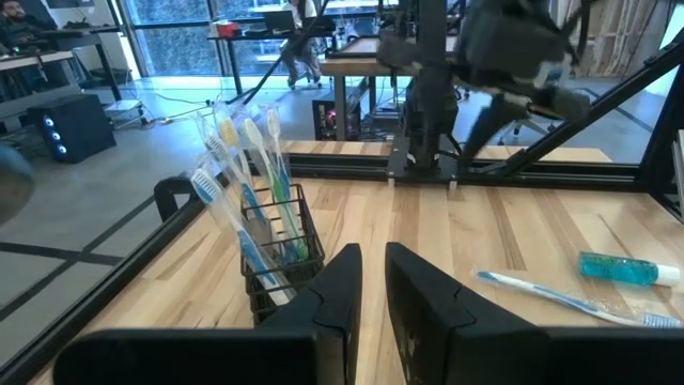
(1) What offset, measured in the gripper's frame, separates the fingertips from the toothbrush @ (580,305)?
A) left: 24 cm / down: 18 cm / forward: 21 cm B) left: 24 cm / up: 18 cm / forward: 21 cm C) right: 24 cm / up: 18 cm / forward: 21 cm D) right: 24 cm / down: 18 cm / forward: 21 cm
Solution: D
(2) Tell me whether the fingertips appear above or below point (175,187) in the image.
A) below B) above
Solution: A
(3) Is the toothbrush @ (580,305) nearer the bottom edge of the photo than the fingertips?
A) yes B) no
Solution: A
